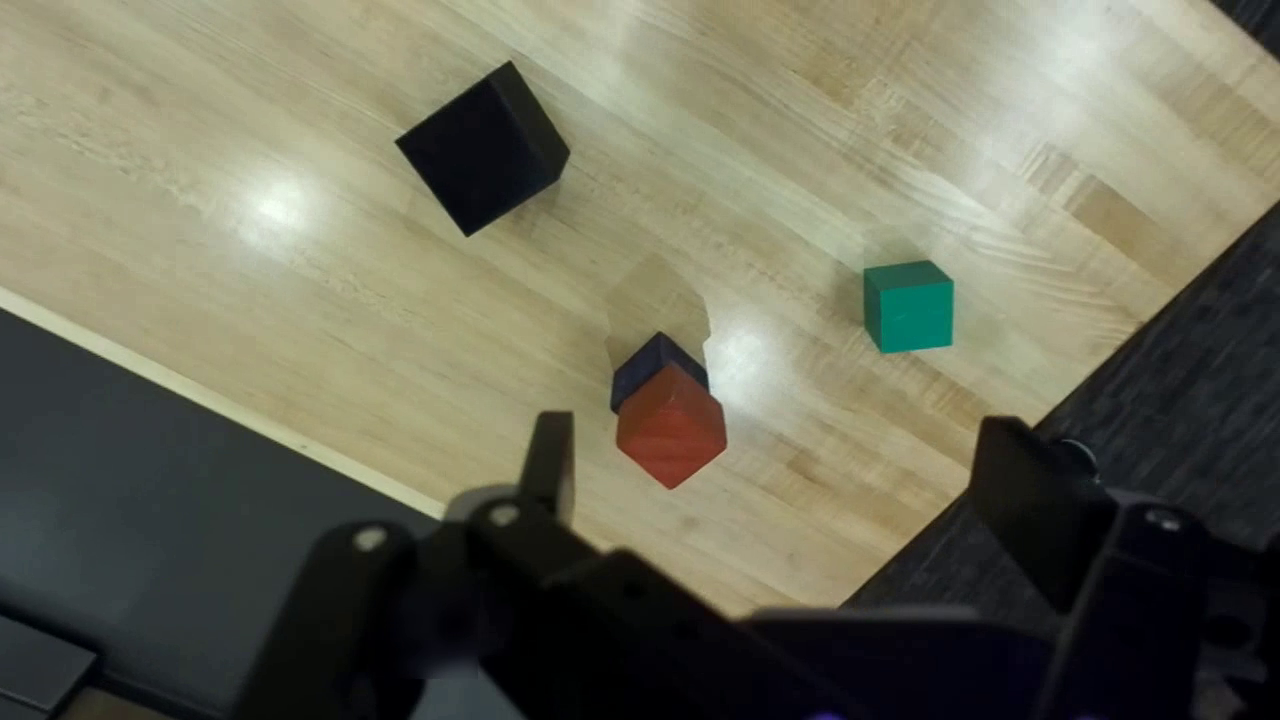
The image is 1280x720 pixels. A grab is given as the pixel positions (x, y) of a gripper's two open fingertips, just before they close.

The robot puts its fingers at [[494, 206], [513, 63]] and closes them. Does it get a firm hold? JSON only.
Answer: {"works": false, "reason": "finger_hits_object"}

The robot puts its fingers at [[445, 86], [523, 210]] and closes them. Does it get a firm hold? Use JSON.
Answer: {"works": true}

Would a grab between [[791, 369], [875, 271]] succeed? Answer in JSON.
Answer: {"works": false, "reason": "finger_hits_object"}

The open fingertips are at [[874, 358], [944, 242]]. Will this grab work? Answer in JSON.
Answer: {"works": true}

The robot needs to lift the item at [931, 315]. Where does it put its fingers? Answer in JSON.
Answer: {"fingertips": [[852, 311], [955, 295]]}

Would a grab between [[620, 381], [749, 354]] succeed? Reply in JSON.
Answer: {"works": false, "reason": "slips"}

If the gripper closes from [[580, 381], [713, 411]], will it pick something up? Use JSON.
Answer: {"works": false, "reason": "finger_hits_object"}

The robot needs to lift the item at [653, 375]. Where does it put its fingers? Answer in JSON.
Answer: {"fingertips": [[609, 430], [734, 412]]}

